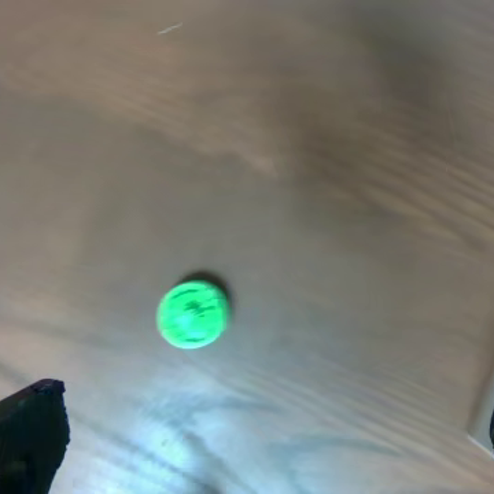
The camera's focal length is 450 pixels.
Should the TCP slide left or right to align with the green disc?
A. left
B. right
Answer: A.
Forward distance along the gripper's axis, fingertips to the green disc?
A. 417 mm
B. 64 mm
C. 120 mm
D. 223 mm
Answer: D.
